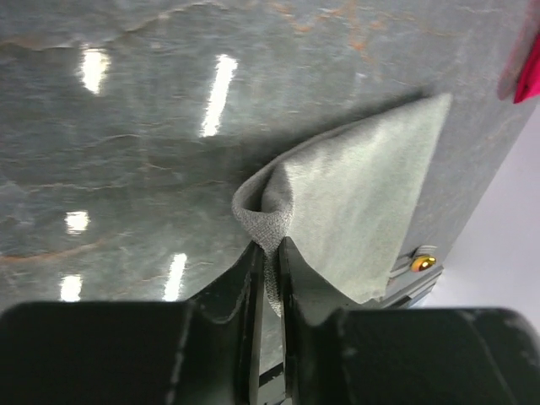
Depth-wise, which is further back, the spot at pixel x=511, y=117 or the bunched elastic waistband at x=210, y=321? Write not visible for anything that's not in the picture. not visible
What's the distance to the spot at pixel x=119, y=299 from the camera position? about 0.16 m
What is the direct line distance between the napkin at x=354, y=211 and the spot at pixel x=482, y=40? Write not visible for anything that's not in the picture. about 0.21 m
